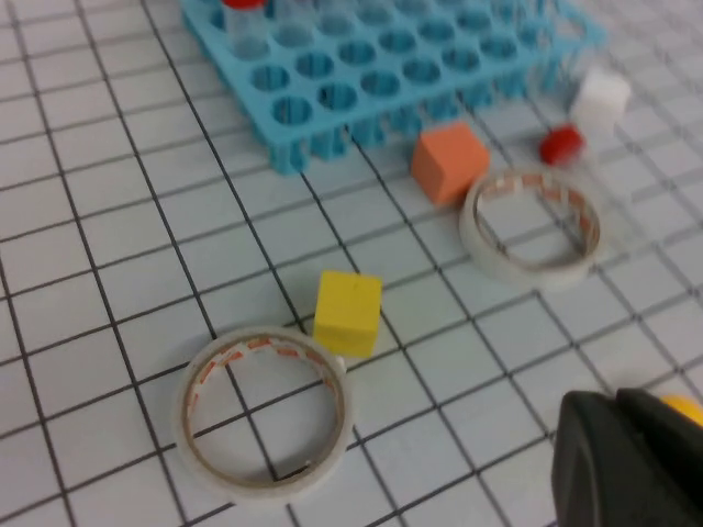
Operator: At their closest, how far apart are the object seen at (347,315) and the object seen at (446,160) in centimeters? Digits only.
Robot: 9.6
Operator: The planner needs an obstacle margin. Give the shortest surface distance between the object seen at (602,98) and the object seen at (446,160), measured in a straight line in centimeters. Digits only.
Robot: 11.1
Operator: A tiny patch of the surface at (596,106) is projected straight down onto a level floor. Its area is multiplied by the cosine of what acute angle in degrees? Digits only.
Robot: 84
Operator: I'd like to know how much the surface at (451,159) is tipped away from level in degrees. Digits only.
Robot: 3
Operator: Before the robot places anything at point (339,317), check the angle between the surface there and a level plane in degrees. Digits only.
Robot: 4
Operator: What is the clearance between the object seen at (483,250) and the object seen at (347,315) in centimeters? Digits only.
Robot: 8.6
